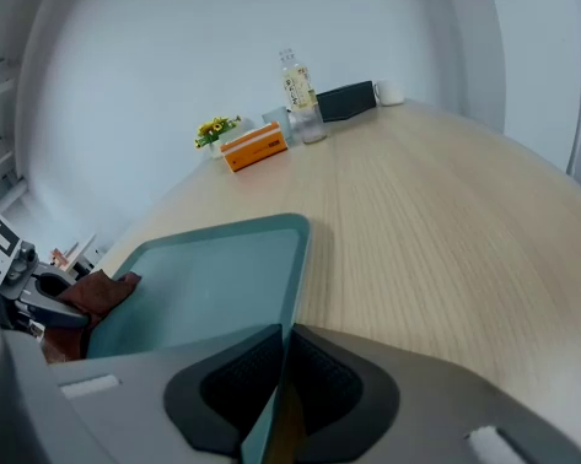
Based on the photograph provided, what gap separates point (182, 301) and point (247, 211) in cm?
14.9

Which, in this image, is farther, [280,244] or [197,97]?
[197,97]

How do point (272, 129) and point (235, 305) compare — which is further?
point (272, 129)

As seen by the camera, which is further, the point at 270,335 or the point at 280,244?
the point at 280,244

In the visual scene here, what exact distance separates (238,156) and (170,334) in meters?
0.413

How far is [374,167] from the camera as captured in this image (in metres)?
0.236

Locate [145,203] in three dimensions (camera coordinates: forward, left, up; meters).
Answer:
(1.266, 1.165, 0.238)

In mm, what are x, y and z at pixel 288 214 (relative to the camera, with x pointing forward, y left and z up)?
(191, 3, 19)

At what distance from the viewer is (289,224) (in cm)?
19.4

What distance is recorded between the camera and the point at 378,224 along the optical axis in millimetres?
157

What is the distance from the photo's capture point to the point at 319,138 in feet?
1.353

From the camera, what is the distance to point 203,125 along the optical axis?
70.8 cm

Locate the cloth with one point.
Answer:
(101,293)

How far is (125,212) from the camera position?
4.515 ft

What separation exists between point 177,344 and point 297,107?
0.460 m

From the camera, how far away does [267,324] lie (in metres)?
0.126

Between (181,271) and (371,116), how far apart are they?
0.613 metres

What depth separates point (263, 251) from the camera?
0.176 metres
